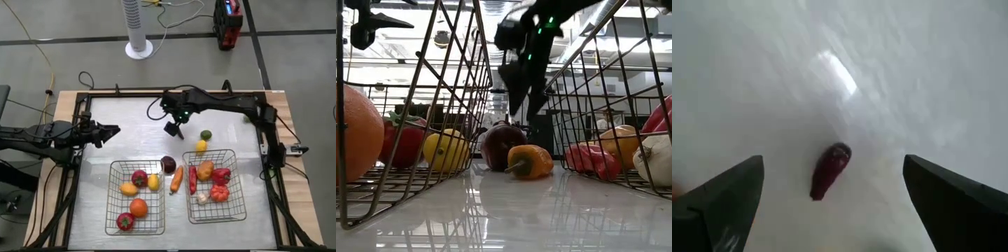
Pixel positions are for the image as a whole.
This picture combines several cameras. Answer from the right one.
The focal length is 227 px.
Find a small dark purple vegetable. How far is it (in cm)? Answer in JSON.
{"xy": [830, 170], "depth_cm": 19.5}
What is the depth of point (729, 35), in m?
0.204
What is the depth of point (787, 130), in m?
0.209
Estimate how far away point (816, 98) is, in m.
0.205
